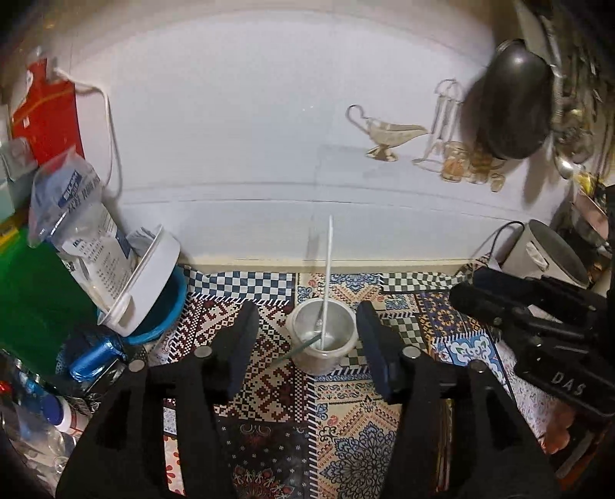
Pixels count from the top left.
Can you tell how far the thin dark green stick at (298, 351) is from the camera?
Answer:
around 27 centimetres
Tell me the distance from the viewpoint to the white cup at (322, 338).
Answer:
around 32 centimetres
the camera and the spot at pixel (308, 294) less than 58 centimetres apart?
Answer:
yes
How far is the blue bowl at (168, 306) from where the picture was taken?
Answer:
around 33 centimetres
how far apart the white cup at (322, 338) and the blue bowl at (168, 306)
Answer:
around 25 centimetres
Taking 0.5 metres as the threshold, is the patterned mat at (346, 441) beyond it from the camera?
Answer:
no
